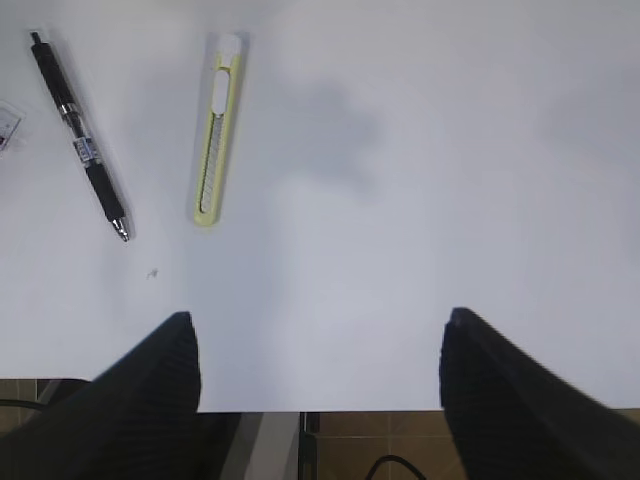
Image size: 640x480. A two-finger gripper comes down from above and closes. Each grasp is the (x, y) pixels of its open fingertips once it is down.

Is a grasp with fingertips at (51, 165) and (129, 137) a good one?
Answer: Yes

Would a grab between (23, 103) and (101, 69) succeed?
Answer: Yes

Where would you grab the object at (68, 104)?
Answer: [[61, 148], [108, 129]]

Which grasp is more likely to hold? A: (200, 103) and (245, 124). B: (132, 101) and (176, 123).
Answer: A

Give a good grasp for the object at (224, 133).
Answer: [[195, 118], [244, 133]]

